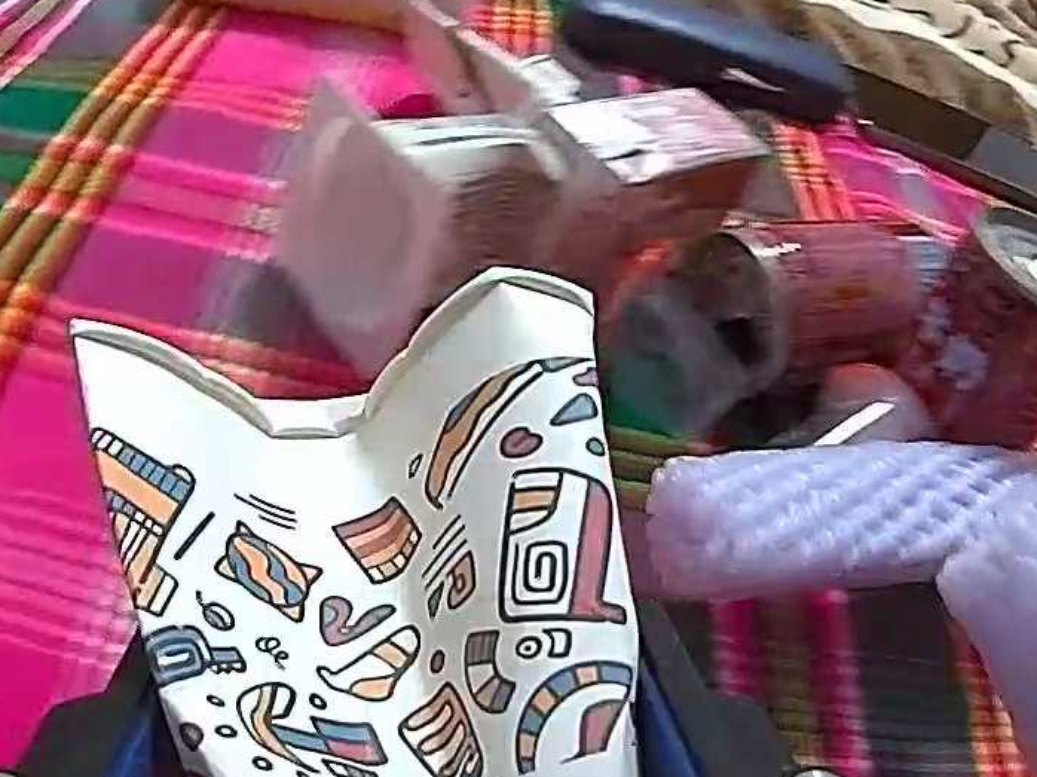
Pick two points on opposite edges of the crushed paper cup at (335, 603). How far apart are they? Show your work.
Actual span: about 5.8 cm
Edges: (136, 632), (627, 561)
Span in pixels = sqrt((627 - 136)^2 + (632 - 561)^2) = 496 px
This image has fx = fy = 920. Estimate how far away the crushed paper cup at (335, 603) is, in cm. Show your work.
Distance from the camera = focal length * actual span / span in pixels = 920 * 5.8 / 496 = 10.8 cm
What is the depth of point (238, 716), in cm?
9.6
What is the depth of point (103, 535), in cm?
18.8
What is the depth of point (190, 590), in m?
0.104
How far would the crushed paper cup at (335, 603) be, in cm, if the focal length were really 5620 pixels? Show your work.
Distance from the camera = focal length * actual span / span in pixels = 5620 * 5.8 / 496 = 65.7 cm
